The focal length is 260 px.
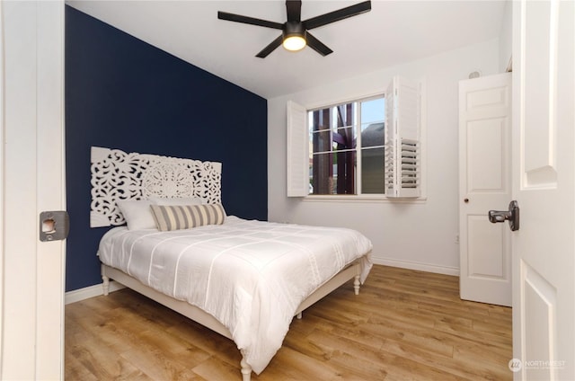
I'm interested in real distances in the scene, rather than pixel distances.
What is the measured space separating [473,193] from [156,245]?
285 centimetres

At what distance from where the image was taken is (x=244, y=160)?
440 centimetres

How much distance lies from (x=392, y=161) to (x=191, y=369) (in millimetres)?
2877

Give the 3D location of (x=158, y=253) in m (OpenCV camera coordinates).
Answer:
(-0.97, 0.48, 1.96)

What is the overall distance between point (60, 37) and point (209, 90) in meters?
3.37

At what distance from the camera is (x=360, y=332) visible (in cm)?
187

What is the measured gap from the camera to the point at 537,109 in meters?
0.60

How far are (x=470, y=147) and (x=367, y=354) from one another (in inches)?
82.4

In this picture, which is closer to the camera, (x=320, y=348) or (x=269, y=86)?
(x=320, y=348)

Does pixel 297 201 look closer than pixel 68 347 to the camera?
No

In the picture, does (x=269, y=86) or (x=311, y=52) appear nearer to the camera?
(x=311, y=52)

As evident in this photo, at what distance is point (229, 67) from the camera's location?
3.63 meters

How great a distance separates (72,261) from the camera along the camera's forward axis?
2.46 metres

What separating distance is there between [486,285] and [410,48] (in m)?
2.71

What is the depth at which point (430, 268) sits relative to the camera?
3307mm

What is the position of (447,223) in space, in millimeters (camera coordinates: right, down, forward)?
(1976, 404, 3207)

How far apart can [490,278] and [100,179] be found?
3.90m

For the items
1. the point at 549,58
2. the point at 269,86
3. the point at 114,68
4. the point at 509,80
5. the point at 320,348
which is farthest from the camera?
the point at 269,86

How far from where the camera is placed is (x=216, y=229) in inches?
106

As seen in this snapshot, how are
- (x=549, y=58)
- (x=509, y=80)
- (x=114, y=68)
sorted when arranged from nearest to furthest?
1. (x=549, y=58)
2. (x=509, y=80)
3. (x=114, y=68)

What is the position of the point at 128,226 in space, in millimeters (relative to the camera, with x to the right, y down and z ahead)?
(-1607, 367, 2623)

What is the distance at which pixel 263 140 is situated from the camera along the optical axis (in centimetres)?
482

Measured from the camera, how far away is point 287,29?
2.21 meters
